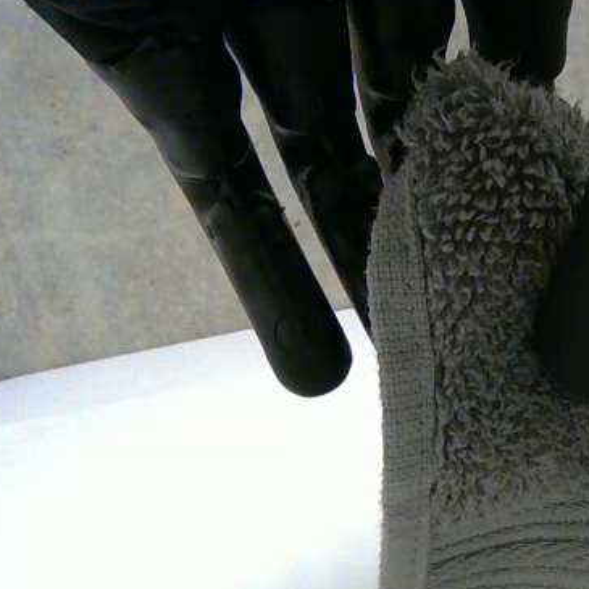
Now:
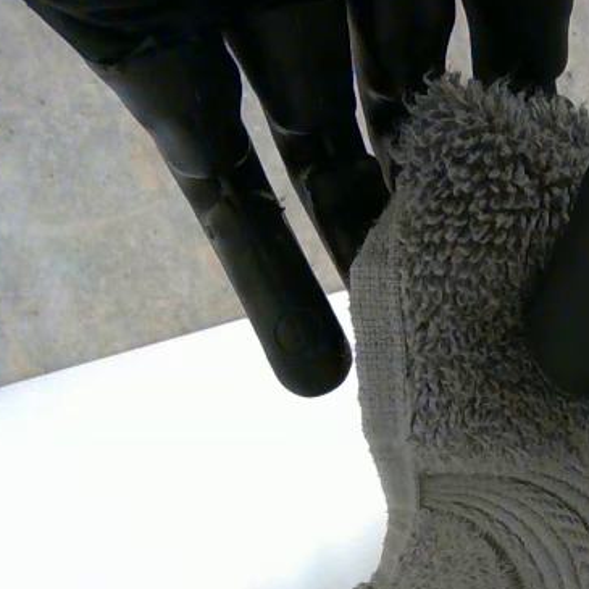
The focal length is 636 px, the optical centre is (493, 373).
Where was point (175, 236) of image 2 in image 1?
[198, 251]
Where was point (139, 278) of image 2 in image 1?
[163, 286]
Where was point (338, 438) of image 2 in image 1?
[322, 441]
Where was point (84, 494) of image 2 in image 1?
[104, 472]
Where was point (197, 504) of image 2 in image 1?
[199, 487]
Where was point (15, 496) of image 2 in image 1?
[45, 470]
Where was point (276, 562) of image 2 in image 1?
[259, 537]
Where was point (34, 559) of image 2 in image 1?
[62, 521]
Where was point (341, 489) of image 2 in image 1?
[319, 483]
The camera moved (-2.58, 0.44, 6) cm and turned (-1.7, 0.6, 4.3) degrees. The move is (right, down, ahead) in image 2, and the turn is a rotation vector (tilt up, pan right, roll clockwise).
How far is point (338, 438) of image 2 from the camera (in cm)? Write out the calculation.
Match in image 1: (322, 441)
Lens distortion: small
Without the rotation = (322, 441) rotated by (1.7, -0.6, -4.3) degrees = (320, 435)
Shift in x = 320 - 338 = -18 px
Pixels from centre = 320 - 493 = -173 px
Depth = (focal length · move right - pixels from centre · move ahead) / shift = (636 · (-2.58) - (-173) · 6) / (-18) = (-1640.88 - (-1038)) / (-18) = -602.88 / (-18) = 33.5 cm
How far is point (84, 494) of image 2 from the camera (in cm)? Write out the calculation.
Match in image 1: (104, 472)
Lens distortion: small
Without the rotation = (104, 472) rotated by (1.7, -0.6, -4.3) degrees = (105, 482)
Shift in x = 105 - 84 = 21 px
Pixels from centre = 105 - 493 = -388 px
Depth = (focal length · move right - pixels from centre · move ahead) / shift = (636 · (-2.58) - (-388) · 6) / 21 = (-1640.88 - (-2328)) / 21 = 687.12 / 21 = 32.7 cm
